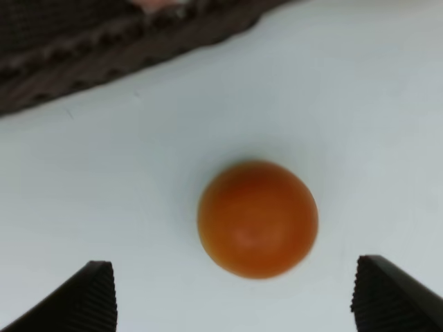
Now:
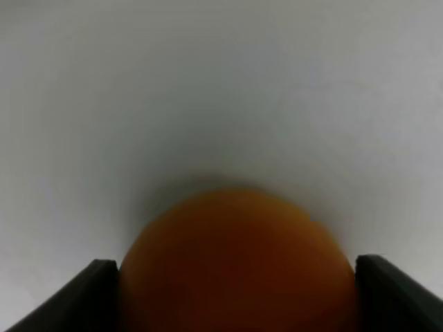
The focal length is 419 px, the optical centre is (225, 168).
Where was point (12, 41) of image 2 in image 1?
[161, 87]
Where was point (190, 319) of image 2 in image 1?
[240, 193]
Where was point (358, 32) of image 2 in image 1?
[314, 97]
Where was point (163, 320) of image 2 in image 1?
[228, 194]
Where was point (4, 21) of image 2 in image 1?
[159, 78]
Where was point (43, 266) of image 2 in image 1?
[152, 198]
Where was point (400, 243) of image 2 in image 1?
[334, 199]
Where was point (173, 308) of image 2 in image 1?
[233, 190]
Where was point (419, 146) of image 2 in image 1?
[341, 150]
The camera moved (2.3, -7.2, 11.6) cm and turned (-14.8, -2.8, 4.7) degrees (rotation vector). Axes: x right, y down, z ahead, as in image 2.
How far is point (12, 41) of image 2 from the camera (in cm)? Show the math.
Match in image 1: (161, 87)
Lens distortion: small
Corrected for the turn = (161, 87) rotated by (14.8, 2.8, -4.7) degrees = (166, -27)
Shift in x = 166 - 12 = 154 px
Pixels from centre = 166 - 225 = -59 px
Depth = (focal length × move right - pixels from centre × move ahead) / shift = (419 × 2.3 - (-59) × 11.6) / 154 = (963.7 - (-684.4)) / 154 = 1648.1 / 154 = 10.7 cm
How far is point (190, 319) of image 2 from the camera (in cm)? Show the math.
Match in image 1: (240, 193)
Lens distortion: small
Corrected for the turn = (240, 193) rotated by (14.8, 2.8, -4.7) degrees = (259, 81)
Shift in y = 81 - 319 = -238 px
Pixels from centre = 81 - 168 = -87 px
Depth = (focal length × move down - pixels from centre × move ahead) / shift = (419 × (-7.2) - (-87) × 11.6) / (-238) = (-3016.8 - (-1009.2)) / (-238) = -2007.6 / (-238) = 8.4 cm
